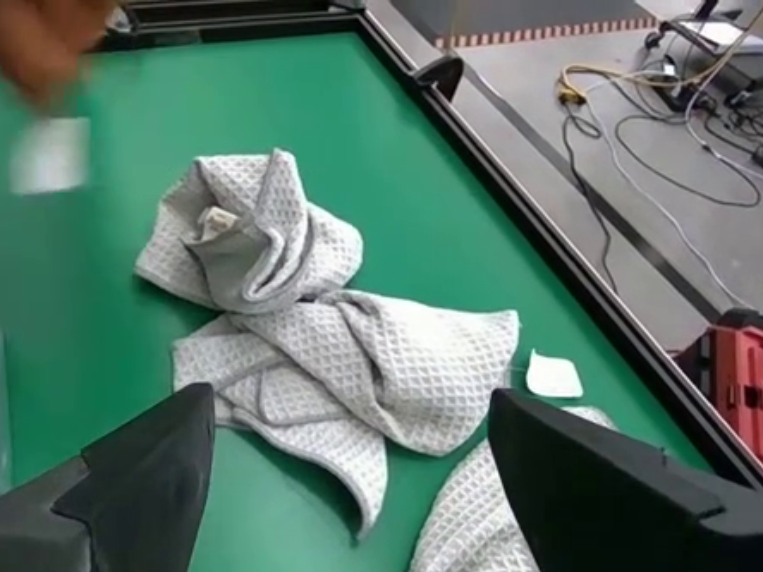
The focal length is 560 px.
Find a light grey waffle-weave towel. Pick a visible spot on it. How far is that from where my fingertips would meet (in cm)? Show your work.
Where the fingertips would meet: pixel (359, 407), depth ~ 10.9 cm
Light grey waffle-weave towel: pixel (272, 251), depth ~ 35.9 cm
Ahead = object depth - fingertip depth = 35.9 - 10.9 = 25.0 cm
Right of the fingertips ~ -3.1 cm
Down from the fingertips ~ -5.7 cm
Distance = sqrt(ahead**2 + right**2 + down**2) = sqrt(25.0**2 + (-3.1)**2 + (-5.7)**2) = 25.8 cm
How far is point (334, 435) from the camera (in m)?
0.36
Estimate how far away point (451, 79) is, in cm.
66.0
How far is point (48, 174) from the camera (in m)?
0.49
